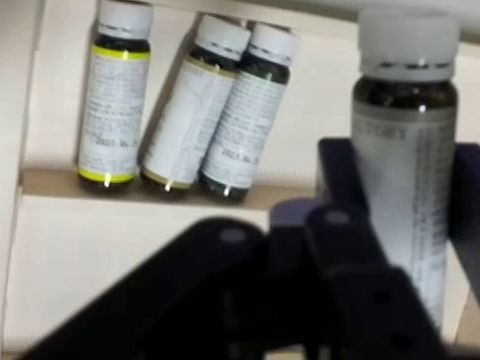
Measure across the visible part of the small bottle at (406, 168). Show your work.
True span: about 2.1 cm
Edges: (356, 165), (451, 172)
Span in pixels = sqrt((451 - 356)^2 + (172 - 165)^2) = 95 px
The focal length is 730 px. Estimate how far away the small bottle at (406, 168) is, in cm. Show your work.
Distance from the camera = focal length * true span / span in pixels = 730 * 2.1 / 95 = 16.1 cm
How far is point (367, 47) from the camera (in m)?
0.159
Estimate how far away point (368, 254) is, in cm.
11.6
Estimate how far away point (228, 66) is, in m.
0.309
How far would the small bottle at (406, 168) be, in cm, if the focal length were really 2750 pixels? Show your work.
Distance from the camera = focal length * true span / span in pixels = 2750 * 2.1 / 95 = 60.8 cm
